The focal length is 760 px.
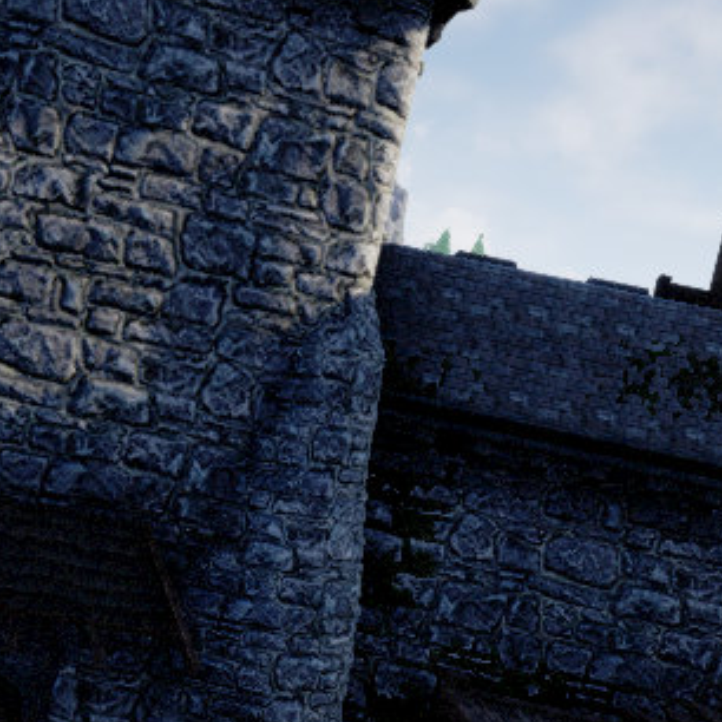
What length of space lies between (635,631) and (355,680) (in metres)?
5.07

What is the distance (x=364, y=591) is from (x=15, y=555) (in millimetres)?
6507

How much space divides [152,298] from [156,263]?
522 mm

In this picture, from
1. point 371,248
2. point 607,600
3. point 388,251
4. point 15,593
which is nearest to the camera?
point 15,593

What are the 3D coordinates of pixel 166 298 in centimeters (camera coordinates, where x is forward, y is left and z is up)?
(1082, 290, 91)

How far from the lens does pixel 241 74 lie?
11125mm

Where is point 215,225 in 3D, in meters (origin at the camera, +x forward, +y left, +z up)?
(11.04, 2.19, 1.99)

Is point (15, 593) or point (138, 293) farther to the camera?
point (138, 293)

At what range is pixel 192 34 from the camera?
35.7 feet

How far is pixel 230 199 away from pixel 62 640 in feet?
22.9

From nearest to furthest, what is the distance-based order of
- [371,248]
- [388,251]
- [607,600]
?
[371,248], [388,251], [607,600]

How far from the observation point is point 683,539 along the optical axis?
14713 millimetres

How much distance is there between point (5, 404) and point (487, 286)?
27.0 ft

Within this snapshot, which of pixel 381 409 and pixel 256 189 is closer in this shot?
pixel 256 189

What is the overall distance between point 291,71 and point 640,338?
741cm

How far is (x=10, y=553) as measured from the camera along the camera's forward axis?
9637 mm

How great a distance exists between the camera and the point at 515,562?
46.7ft

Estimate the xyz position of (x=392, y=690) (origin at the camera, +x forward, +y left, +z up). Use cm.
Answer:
(1387, -49, -601)

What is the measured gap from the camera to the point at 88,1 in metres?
10.4

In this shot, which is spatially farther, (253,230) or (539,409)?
(539,409)

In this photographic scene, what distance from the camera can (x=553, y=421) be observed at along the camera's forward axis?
13.9 meters

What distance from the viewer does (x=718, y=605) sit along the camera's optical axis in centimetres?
1479

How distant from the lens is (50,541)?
32.7 feet
